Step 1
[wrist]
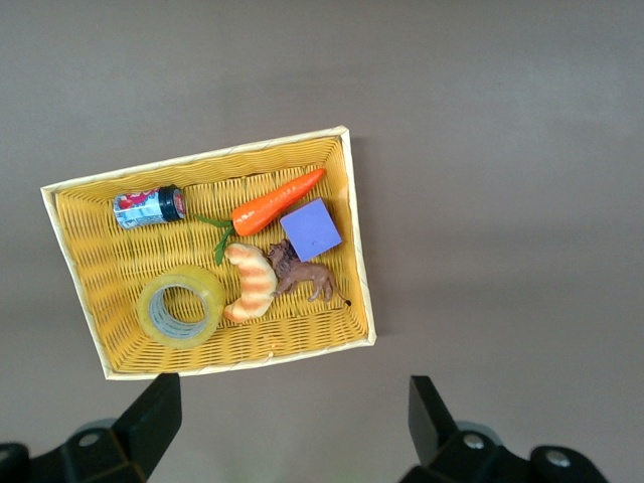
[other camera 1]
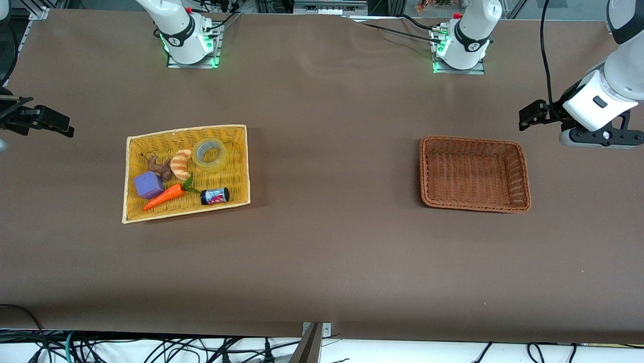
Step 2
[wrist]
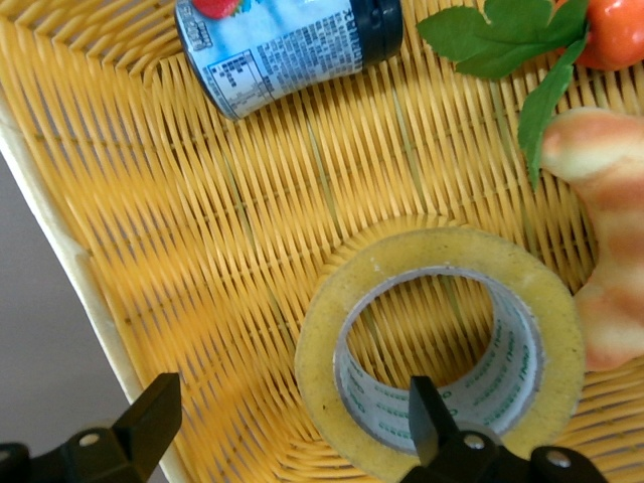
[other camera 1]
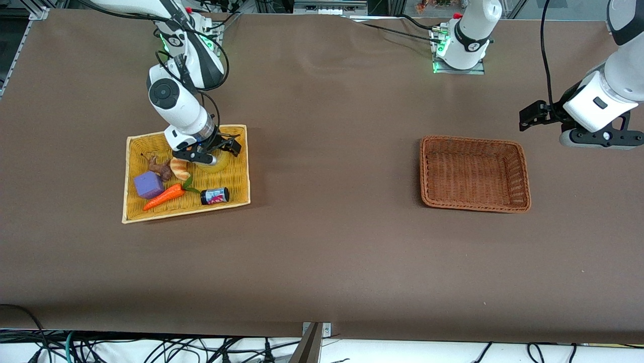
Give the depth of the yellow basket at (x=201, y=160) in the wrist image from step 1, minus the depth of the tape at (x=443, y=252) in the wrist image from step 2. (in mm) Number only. 333
